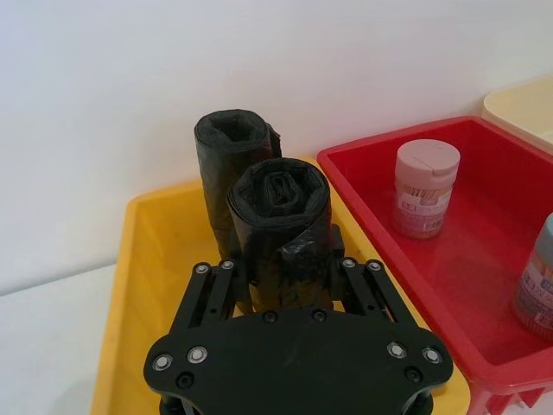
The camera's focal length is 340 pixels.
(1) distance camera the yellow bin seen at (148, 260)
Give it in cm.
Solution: roughly 30.2 cm
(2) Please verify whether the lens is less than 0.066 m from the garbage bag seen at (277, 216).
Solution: nope
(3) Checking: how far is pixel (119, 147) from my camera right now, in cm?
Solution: roughly 29.4 cm
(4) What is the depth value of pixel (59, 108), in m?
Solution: roughly 0.260 m
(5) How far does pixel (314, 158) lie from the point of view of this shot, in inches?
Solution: roughly 14.4 in
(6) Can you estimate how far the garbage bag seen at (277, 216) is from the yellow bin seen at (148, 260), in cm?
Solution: roughly 19.9 cm
